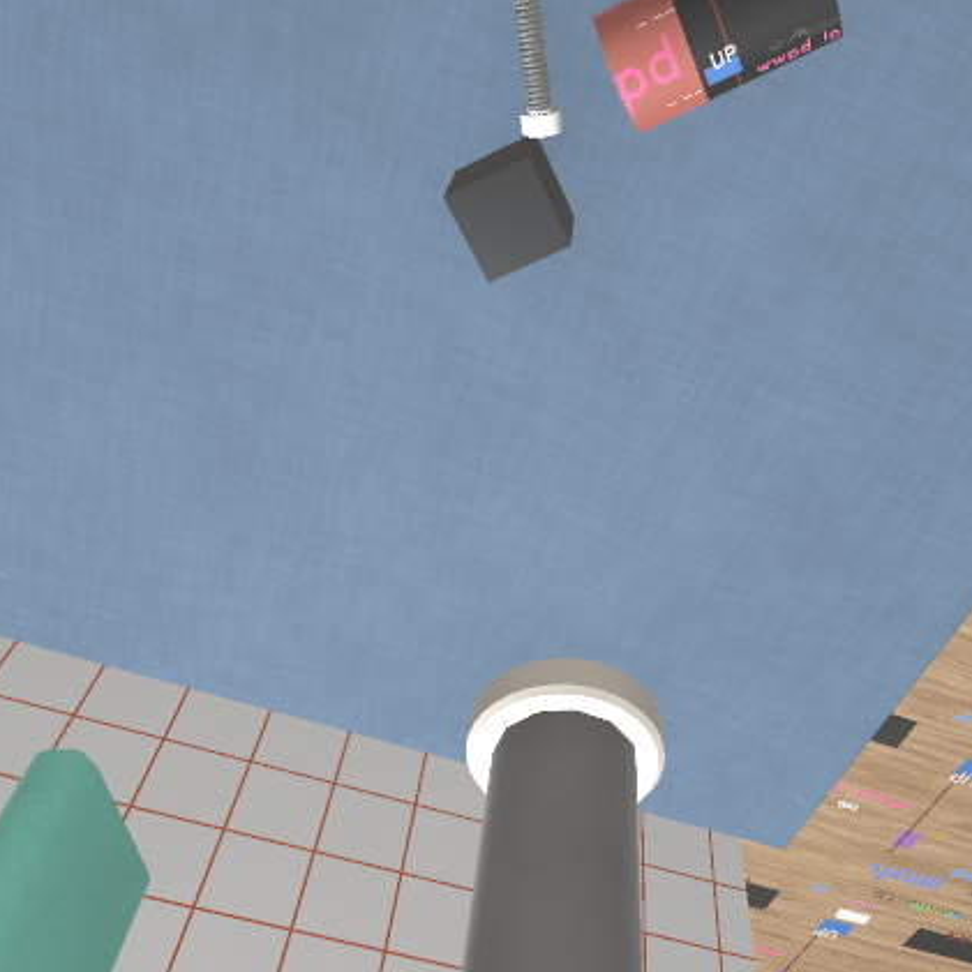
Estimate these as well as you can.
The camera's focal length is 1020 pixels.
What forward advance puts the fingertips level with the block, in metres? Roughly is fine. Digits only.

0.24

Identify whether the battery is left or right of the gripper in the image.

right

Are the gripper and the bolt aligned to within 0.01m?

no

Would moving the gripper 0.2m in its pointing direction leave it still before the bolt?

yes

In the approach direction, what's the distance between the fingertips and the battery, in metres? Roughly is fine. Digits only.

0.24

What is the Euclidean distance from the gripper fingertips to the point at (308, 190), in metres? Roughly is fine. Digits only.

0.29

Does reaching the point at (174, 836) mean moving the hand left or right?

left

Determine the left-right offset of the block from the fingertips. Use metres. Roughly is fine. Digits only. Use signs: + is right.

-0.03

